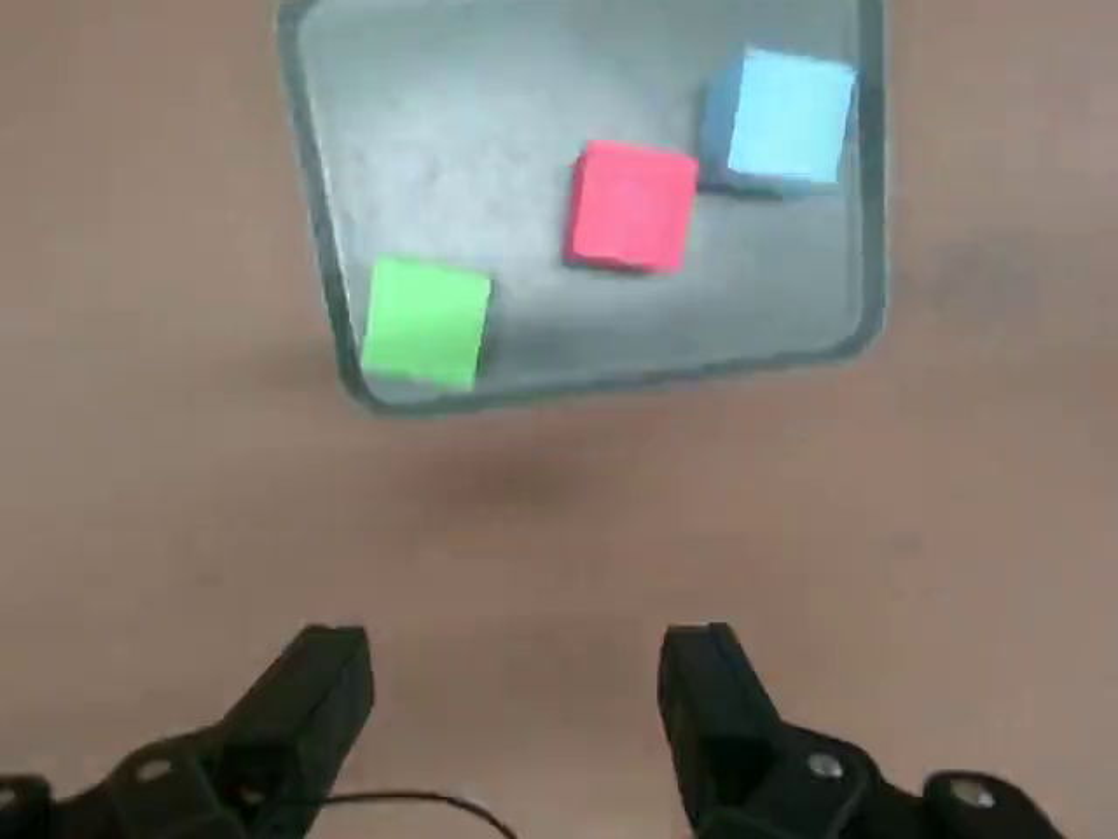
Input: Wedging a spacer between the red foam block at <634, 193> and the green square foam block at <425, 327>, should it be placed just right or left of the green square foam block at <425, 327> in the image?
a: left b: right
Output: b: right
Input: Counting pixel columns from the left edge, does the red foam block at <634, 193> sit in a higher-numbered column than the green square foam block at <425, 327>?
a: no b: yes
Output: b: yes
